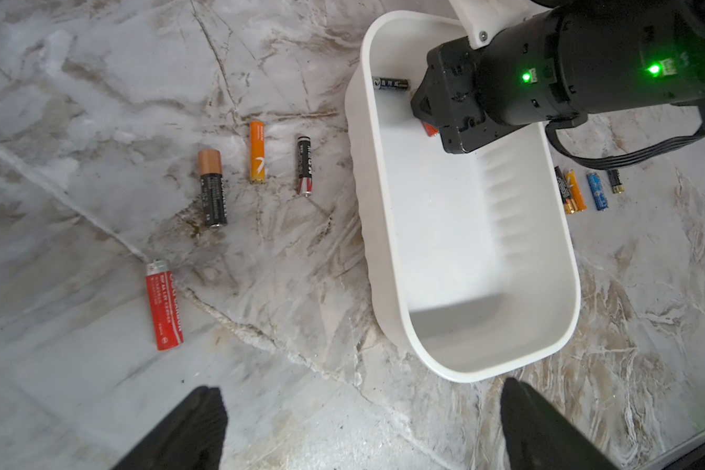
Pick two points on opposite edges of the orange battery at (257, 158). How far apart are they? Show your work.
Physical size: about 4.2 cm
Edges: (257, 121), (258, 182)
Size in the image = sqrt((258 - 257)^2 + (182 - 121)^2) = 61 px
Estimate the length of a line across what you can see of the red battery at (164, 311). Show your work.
Physical size: about 4.9 cm
Edges: (156, 260), (171, 347)
Size in the image = sqrt((171 - 156)^2 + (347 - 260)^2) = 88 px
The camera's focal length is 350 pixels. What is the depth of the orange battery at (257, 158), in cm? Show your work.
Distance = focal length * physical size / size in the image = 350 * 4.2 / 61 = 24.1 cm
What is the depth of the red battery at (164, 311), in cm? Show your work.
Distance = focal length * physical size / size in the image = 350 * 4.9 / 88 = 19.5 cm
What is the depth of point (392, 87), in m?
0.317
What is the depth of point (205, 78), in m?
0.257
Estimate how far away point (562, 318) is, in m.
0.285
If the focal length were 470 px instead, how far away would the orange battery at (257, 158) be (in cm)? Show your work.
Distance = focal length * physical size / size in the image = 470 * 4.2 / 61 = 32.4 cm
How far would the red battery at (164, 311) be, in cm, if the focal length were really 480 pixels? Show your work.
Distance = focal length * physical size / size in the image = 480 * 4.9 / 88 = 26.7 cm
